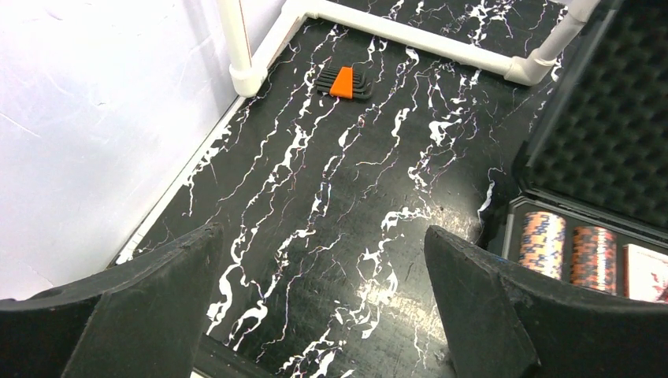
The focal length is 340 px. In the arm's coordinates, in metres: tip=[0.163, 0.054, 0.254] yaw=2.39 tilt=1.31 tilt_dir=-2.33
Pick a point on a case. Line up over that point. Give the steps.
Case: pixel (590, 165)
Where the gripper would land: (315, 302)
Gap right in the image ≈ 0.279 m
Gap up in the image ≈ 0.124 m
Image right, in the arm's axes = (cos(yaw), sin(yaw)) = (cos(2.39), sin(2.39)) = (-0.731, 0.683)
Image up, in the arm's axes = (-sin(yaw), cos(yaw)) = (-0.683, -0.731)
Move = gap right × image right + gap up × image up = 0.279 × (-0.731, 0.683) + 0.124 × (-0.683, -0.731) = (-0.289, 0.100) m
Goal = tip + move = (0.163, 0.054) + (-0.289, 0.100) = (-0.126, 0.154) m
Length of the move = √((-0.289)² + 0.100²) = 0.306 m
Lined up before the move (within 0.02 m)? 0.306 ≥ 0.02, so no
